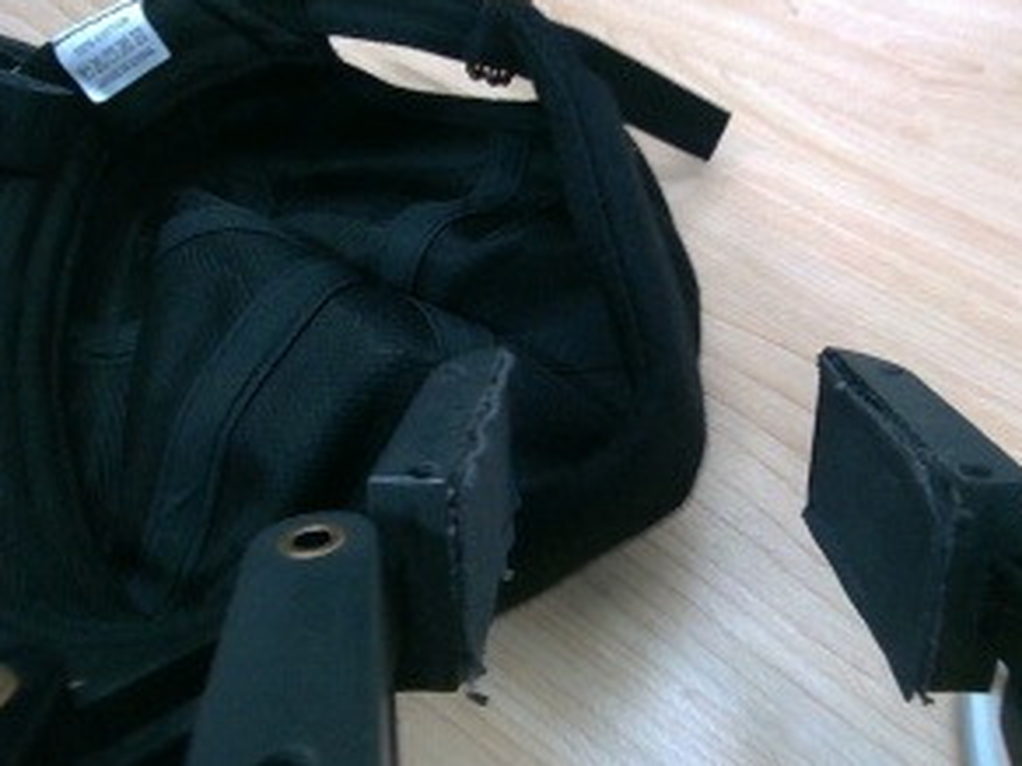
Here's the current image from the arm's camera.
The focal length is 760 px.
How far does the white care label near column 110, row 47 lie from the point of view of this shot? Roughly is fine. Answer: Approx. 20 centimeters.
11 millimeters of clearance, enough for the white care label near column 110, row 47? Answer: No.
